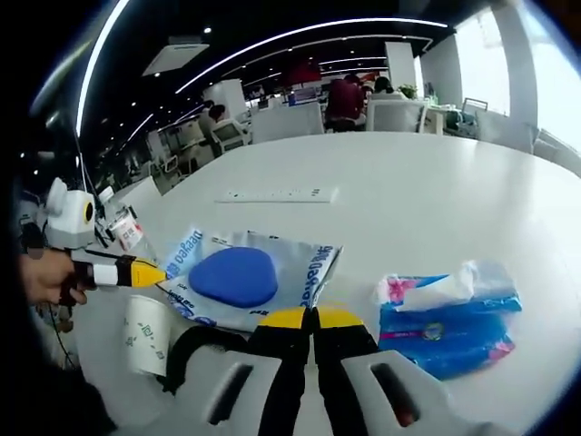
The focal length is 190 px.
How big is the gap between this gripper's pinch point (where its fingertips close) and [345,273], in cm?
10.3

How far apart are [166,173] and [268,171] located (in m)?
4.295

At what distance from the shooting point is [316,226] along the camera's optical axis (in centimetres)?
30.9

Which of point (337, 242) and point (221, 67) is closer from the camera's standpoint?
point (337, 242)

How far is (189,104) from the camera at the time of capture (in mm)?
3951

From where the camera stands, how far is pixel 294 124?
112.7 centimetres

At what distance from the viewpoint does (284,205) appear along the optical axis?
384 mm

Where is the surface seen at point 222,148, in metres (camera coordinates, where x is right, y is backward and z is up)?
(-1.211, -2.518, 1.079)

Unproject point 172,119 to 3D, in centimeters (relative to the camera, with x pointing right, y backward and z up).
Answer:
(-385.0, -399.8, 296.0)

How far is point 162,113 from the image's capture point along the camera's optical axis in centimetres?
373.9

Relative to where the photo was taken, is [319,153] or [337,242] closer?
[337,242]

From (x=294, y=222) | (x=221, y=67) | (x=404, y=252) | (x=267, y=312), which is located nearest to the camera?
(x=267, y=312)

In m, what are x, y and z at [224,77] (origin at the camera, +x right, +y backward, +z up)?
(-2.179, -3.807, 3.917)

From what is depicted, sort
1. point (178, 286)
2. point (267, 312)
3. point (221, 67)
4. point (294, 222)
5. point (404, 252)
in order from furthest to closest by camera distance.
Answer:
point (221, 67) > point (294, 222) > point (404, 252) > point (178, 286) > point (267, 312)

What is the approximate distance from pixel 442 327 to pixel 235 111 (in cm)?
532.2

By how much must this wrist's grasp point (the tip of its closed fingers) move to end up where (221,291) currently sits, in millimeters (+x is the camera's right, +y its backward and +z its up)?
(-95, -46, -16)

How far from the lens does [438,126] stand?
90.46 inches

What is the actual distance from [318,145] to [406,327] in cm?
72.5

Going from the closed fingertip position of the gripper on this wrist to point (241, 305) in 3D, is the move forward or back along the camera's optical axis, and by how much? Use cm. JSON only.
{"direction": "forward", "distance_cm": 3.5}

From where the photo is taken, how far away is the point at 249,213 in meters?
0.386

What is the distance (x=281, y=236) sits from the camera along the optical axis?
0.304 meters

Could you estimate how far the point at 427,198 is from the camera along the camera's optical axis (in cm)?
31.5

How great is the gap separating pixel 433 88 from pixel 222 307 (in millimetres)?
5120

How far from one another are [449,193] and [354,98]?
2046mm

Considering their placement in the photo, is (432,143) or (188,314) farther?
(432,143)

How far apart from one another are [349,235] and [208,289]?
203mm

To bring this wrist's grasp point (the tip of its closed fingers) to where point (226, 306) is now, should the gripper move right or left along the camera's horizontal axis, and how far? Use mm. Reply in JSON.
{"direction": "left", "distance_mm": 89}
